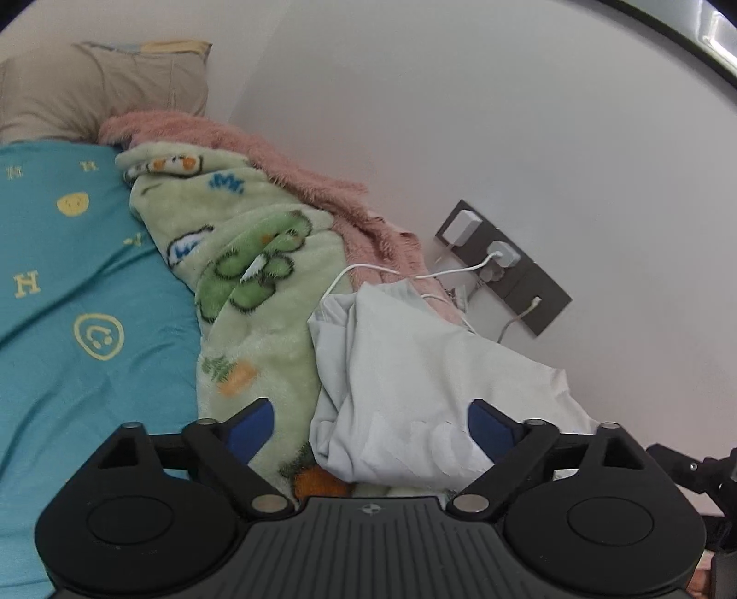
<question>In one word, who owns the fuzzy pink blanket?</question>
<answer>Unknown</answer>
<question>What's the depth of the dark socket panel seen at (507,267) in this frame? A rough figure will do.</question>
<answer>Approximately 515mm.</answer>
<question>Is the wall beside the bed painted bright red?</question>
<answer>No, it's pale grey-white.</answer>
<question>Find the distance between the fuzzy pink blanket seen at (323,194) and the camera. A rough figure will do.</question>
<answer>Approximately 476mm.</answer>
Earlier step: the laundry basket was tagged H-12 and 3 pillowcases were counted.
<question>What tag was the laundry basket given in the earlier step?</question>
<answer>The laundry basket was tagged H-12.</answer>
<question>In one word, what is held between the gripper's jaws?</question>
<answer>Nothing</answer>
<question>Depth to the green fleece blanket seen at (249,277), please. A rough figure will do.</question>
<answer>Approximately 364mm.</answer>
